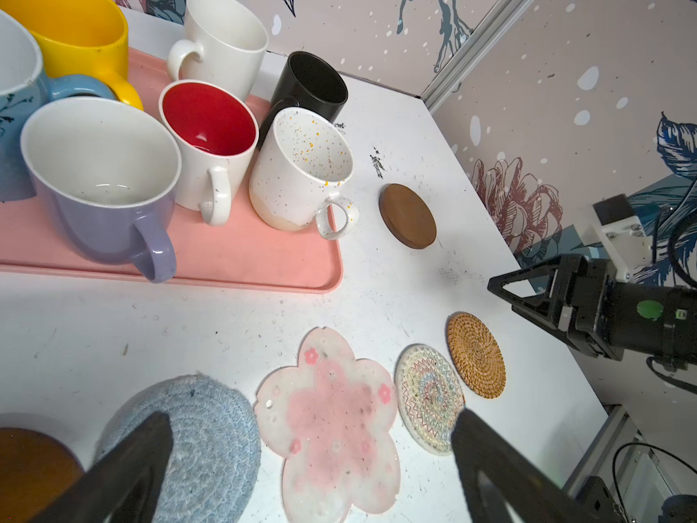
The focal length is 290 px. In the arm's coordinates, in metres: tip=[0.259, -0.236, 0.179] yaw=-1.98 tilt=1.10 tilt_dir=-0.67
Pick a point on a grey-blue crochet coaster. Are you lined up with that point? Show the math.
Grey-blue crochet coaster: at (214, 458)
Going straight down, the gripper lands at: (204, 445)
Gap right in the image ≈ 0.009 m
Gap up in the image ≈ -0.007 m
Image right, in the arm's axes = (cos(yaw), sin(yaw)) = (cos(-1.98), sin(-1.98)) = (-0.398, -0.917)
Image up, in the arm's axes = (-sin(yaw), cos(yaw)) = (0.917, -0.398)
Move = gap right × image right + gap up × image up = 0.009 × (-0.398, -0.917) + (-0.007) × (0.917, -0.398) = (-0.010, -0.005) m
New position = tip + move = (0.259, -0.236) + (-0.010, -0.005) = (0.249, -0.241) m
Length of the move = √((-0.010)² + (-0.005)²) = 0.011 m
Lined up (within 0.02 m)? 0.011 < 0.02, so yes
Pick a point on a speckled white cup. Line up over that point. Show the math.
Speckled white cup: at (301, 173)
Going straight down, the gripper lands at: (204, 445)
Gap right in the image ≈ 0.028 m
Gap up in the image ≈ 0.187 m
Image right, in the arm's axes = (cos(yaw), sin(yaw)) = (cos(-1.98), sin(-1.98)) = (-0.398, -0.917)
Image up, in the arm's axes = (-sin(yaw), cos(yaw)) = (0.917, -0.398)
Move = gap right × image right + gap up × image up = 0.028 × (-0.398, -0.917) + 0.187 × (0.917, -0.398) = (0.160, -0.100) m
New position = tip + move = (0.259, -0.236) + (0.160, -0.100) = (0.419, -0.336) m
Length of the move = √(0.160² + (-0.100)²) = 0.189 m
Lined up already (within 0.02 m)? 0.189 ≥ 0.02, so no
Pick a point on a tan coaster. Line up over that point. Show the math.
Tan coaster: at (473, 345)
Going straight down, the gripper lands at: (204, 445)
Gap right in the image ≈ 0.342 m
Gap up in the image ≈ 0.113 m
Image right, in the arm's axes = (cos(yaw), sin(yaw)) = (cos(-1.98), sin(-1.98)) = (-0.398, -0.917)
Image up, in the arm's axes = (-sin(yaw), cos(yaw)) = (0.917, -0.398)
Move = gap right × image right + gap up × image up = 0.342 × (-0.398, -0.917) + 0.113 × (0.917, -0.398) = (-0.032, -0.359) m
New position = tip + move = (0.259, -0.236) + (-0.032, -0.359) = (0.227, -0.595) m
Length of the move = √((-0.032)² + (-0.359)²) = 0.360 m
Lined up already (within 0.02 m)? 0.360 ≥ 0.02, so no
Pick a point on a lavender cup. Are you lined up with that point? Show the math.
Lavender cup: at (101, 155)
Going straight down, the gripper lands at: (204, 445)
Gap right in the image ≈ -0.123 m
Gap up in the image ≈ 0.182 m
Image right, in the arm's axes = (cos(yaw), sin(yaw)) = (cos(-1.98), sin(-1.98)) = (-0.398, -0.917)
Image up, in the arm's axes = (-sin(yaw), cos(yaw)) = (0.917, -0.398)
Move = gap right × image right + gap up × image up = -0.123 × (-0.398, -0.917) + 0.182 × (0.917, -0.398) = (0.216, 0.040) m
New position = tip + move = (0.259, -0.236) + (0.216, 0.040) = (0.475, -0.196) m
Length of the move = √(0.216² + 0.040²) = 0.220 m
Lined up (within 0.02 m)? 0.220 ≥ 0.02, so no
